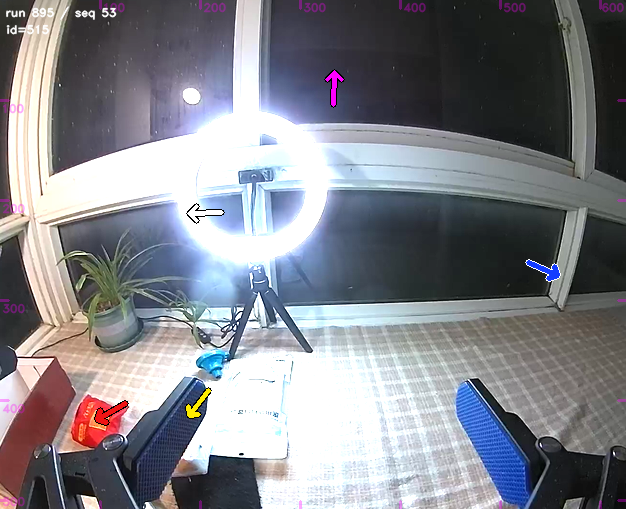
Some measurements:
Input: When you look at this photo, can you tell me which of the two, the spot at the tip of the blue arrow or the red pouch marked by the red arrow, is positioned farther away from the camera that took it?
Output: The spot at the tip of the blue arrow
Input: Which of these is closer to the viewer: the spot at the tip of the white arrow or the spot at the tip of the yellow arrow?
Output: The spot at the tip of the yellow arrow
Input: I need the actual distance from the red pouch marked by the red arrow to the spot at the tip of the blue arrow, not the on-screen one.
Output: 1.190 m
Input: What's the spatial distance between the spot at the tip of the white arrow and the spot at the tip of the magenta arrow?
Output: 0.418 m
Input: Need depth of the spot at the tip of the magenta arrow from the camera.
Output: 0.559 m
